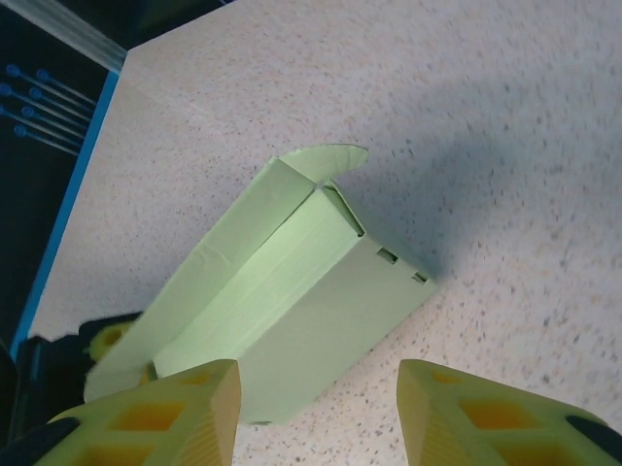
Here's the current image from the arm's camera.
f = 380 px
Question: Work out how far the gripper fingertips are from the paper box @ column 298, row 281.
Answer: Approximately 86 millimetres

